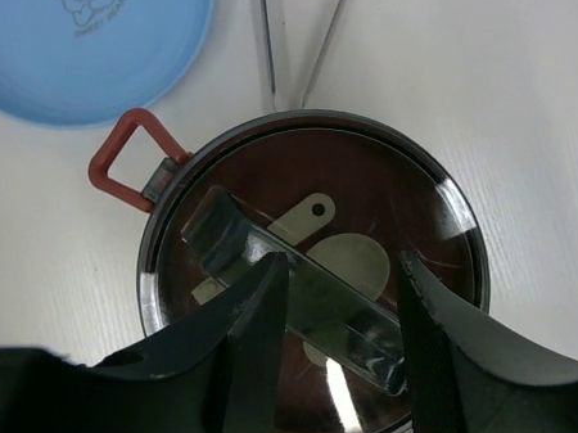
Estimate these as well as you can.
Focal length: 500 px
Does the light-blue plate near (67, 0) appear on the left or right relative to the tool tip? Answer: left
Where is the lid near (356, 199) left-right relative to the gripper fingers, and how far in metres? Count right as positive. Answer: +0.007
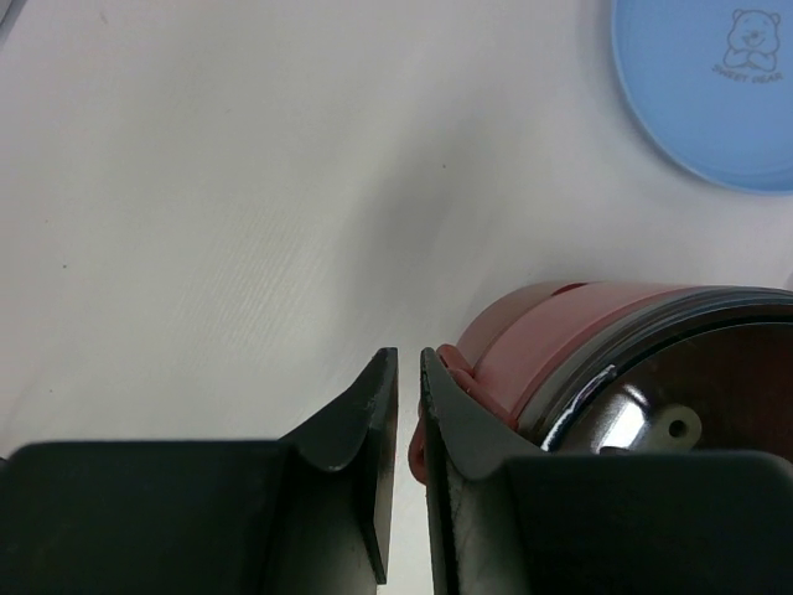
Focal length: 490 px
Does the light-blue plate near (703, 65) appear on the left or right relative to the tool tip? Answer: right
